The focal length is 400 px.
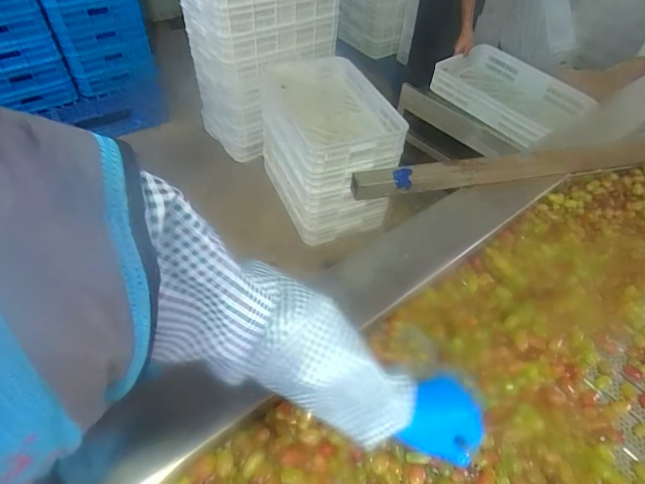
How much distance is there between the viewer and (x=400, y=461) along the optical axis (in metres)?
0.518

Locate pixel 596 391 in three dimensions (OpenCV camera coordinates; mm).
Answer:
(416, 226, 582)

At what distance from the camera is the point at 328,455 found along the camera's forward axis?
511 mm

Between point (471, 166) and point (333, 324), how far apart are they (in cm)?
54.3

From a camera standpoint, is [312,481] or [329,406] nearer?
[329,406]

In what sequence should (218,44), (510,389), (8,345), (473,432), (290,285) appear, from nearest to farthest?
(8,345), (290,285), (473,432), (510,389), (218,44)

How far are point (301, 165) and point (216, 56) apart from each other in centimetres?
73.9

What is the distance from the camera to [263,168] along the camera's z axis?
82.82 inches

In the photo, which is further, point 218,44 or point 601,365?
point 218,44

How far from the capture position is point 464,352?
0.619m

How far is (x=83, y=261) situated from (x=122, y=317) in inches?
1.71

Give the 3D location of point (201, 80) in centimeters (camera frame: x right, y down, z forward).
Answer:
(-60.5, -81.1, 205.7)

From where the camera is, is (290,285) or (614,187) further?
(614,187)

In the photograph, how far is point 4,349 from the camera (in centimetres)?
18.0

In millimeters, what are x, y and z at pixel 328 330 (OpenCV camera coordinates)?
(7, 97, 427)

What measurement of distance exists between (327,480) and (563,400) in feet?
1.210

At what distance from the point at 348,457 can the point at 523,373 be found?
29.6 cm

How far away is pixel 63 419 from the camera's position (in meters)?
0.233

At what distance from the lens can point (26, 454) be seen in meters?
0.235

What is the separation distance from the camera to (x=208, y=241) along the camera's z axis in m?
0.258

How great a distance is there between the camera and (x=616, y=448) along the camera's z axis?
534mm

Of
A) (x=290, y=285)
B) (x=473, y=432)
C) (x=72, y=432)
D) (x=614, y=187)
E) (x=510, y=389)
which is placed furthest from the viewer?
(x=614, y=187)

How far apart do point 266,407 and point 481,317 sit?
37.5 centimetres
